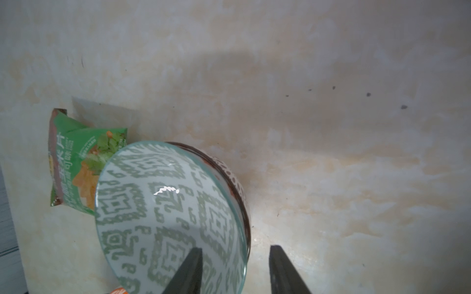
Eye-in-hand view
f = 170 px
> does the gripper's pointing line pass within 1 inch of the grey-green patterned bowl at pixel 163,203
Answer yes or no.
No
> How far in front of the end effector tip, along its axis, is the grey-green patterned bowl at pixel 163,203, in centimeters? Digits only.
3.9
